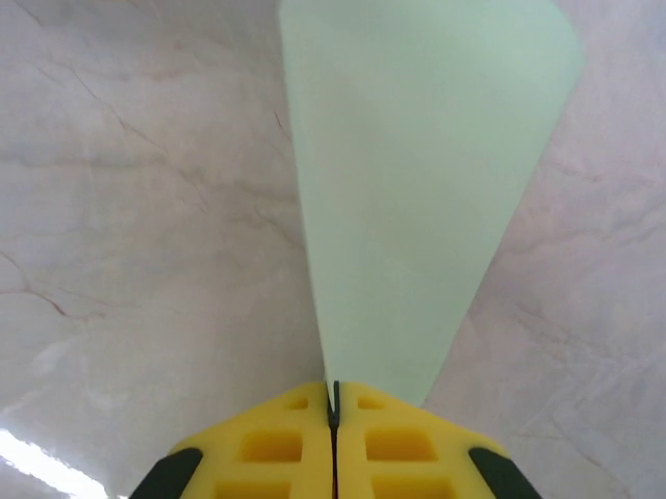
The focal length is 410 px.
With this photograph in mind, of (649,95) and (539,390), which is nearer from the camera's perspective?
(539,390)

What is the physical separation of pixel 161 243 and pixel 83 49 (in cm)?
6.3

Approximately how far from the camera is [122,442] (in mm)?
98

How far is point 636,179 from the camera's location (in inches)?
5.26

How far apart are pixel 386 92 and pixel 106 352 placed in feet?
0.355

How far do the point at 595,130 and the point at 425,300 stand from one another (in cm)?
8.5

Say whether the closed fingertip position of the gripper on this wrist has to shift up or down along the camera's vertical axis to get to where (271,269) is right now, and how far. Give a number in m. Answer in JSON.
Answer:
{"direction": "up", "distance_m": 0.030}

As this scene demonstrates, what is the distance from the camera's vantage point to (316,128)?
124 millimetres

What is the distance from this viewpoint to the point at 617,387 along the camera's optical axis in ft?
0.387

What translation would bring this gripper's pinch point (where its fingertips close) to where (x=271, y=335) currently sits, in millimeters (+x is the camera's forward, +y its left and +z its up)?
(15, 17, 13)

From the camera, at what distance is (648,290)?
0.126 meters

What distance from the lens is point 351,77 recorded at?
127 mm

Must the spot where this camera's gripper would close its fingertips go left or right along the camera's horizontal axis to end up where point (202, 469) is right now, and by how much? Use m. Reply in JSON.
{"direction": "left", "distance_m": 0.019}

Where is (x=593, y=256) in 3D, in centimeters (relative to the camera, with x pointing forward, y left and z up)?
(12.6, -8.2, -0.2)

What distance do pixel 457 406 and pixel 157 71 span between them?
0.420 ft

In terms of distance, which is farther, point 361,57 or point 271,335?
point 361,57

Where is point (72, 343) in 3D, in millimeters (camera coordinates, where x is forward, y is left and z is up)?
(101, 64, -23)

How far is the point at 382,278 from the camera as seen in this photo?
0.384ft

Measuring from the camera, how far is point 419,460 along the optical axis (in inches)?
2.72

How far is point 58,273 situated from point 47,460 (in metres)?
0.044

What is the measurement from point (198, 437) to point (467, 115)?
11.7cm

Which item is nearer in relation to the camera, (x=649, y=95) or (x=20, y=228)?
(x=20, y=228)

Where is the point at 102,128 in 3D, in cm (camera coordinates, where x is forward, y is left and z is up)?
(11.3, 6.3, 3.4)

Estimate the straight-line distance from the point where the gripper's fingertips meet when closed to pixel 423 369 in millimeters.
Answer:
31

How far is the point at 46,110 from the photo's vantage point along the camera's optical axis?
0.112 metres
